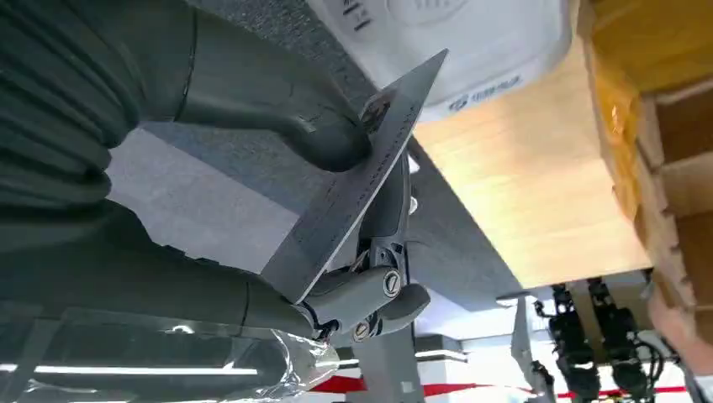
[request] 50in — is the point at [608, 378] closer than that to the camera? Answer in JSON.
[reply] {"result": false}
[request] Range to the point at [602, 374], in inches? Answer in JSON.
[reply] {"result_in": 67.0}
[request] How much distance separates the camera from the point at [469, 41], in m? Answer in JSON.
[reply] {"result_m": 0.165}
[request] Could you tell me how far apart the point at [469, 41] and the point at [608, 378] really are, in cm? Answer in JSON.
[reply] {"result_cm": 209.0}
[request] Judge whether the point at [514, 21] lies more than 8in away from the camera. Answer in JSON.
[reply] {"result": false}
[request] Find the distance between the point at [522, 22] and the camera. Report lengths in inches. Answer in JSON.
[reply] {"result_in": 6.0}
